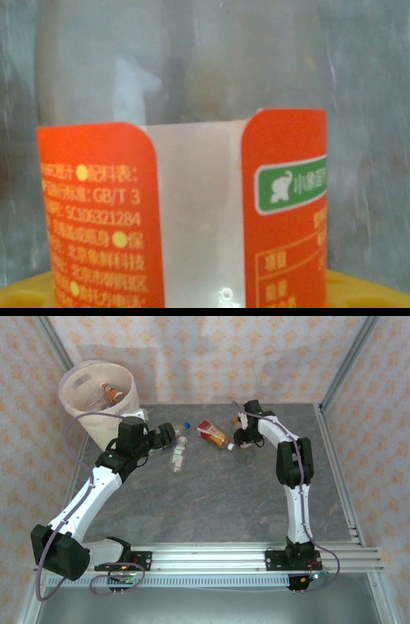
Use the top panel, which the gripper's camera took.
<question>Which is nearer to the camera, would you say: the surface at 6,301 or the orange-labelled bottle located at 179,236?</question>
<answer>The orange-labelled bottle located at 179,236</answer>
<question>Does the surface at 352,286 appear deeper in the image than the surface at 72,281? (Y/N)</question>
<answer>Y</answer>
<question>How far from the camera would you say the surface at 28,89 is in mm?</question>
<answer>Approximately 104mm</answer>
<question>From the camera, how far is the surface at 241,235 in mm?</question>
<answer>Approximately 47mm</answer>
